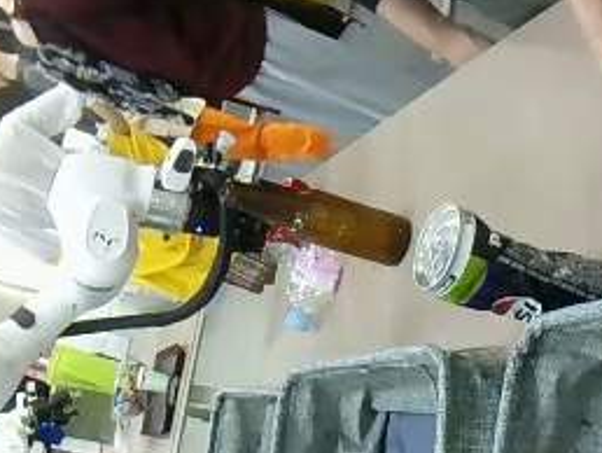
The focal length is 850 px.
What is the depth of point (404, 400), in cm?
73.6
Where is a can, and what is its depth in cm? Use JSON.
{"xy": [470, 265], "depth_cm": 47.1}
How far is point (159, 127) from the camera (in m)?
2.600
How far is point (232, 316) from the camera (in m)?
2.583
